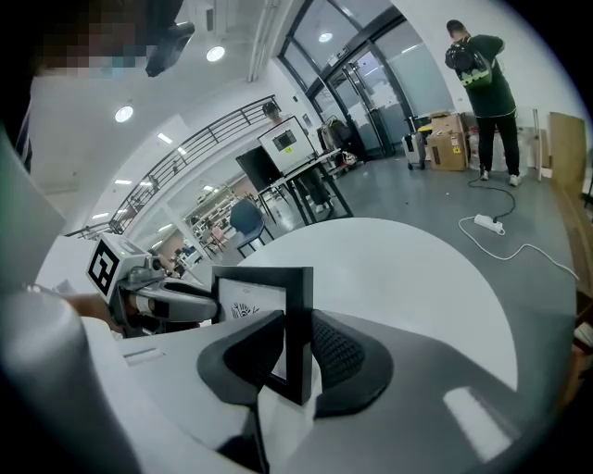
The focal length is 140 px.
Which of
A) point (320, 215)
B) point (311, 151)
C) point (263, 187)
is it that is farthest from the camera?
point (320, 215)

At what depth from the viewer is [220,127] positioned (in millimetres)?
3704

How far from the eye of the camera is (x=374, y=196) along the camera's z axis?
1.757 metres

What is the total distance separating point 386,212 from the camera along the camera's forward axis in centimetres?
135.8

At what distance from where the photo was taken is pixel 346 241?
244 mm

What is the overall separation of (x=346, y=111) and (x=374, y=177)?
2339 millimetres

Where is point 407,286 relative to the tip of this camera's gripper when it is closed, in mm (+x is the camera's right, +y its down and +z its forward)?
(134, 5, 28)

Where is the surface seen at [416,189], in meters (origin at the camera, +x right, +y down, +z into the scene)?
(1.459, -0.590, 1.372)

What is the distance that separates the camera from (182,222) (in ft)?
12.529

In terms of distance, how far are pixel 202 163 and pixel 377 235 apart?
208.11 inches

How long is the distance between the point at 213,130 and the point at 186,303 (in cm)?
584.8

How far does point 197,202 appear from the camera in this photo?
4.196 metres

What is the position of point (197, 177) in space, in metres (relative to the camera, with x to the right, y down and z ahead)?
(-3.565, -2.116, 4.087)

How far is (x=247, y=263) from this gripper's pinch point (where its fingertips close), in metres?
0.276

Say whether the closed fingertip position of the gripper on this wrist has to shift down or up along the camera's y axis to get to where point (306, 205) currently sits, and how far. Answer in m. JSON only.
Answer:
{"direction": "up", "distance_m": 0.376}

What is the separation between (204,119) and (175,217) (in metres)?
3.538

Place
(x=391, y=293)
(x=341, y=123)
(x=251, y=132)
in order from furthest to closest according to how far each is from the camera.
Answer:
1. (x=251, y=132)
2. (x=341, y=123)
3. (x=391, y=293)

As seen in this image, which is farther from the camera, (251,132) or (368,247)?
(251,132)

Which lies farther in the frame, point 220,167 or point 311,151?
point 220,167

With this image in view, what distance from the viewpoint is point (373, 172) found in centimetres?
255.6

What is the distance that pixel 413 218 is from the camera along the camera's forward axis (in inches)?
41.84

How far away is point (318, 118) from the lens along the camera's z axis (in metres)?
3.726

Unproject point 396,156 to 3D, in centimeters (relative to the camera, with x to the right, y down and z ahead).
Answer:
(236.9, -194.9, 270.5)

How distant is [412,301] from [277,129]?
155.7 centimetres

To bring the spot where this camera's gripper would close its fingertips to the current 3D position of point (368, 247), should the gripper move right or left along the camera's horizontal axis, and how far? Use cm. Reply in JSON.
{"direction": "right", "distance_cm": 11.8}

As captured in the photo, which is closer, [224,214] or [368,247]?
[368,247]

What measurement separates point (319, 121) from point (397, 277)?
529.5 centimetres
